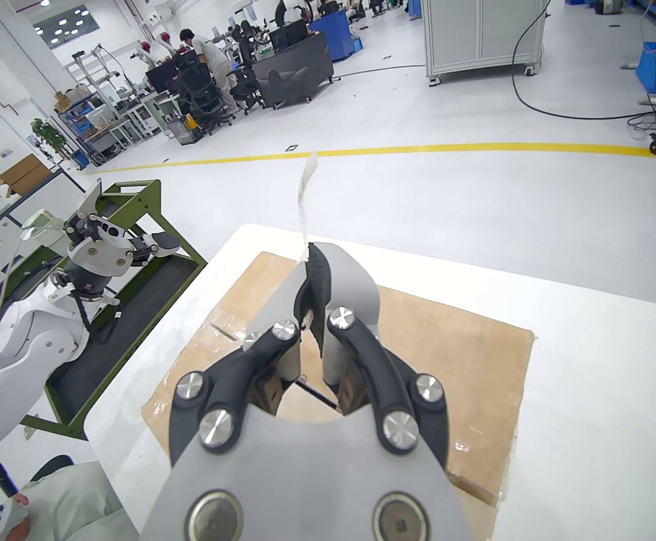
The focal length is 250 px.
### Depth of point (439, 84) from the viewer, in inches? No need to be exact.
That's 96 inches.

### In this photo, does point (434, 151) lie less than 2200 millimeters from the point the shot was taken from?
Yes.

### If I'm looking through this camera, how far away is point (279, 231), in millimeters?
About 631 millimeters from the camera.

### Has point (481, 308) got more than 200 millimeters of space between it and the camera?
Yes.

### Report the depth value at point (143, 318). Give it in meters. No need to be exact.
0.84 meters or so.

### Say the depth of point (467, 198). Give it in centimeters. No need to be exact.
About 132 centimeters.

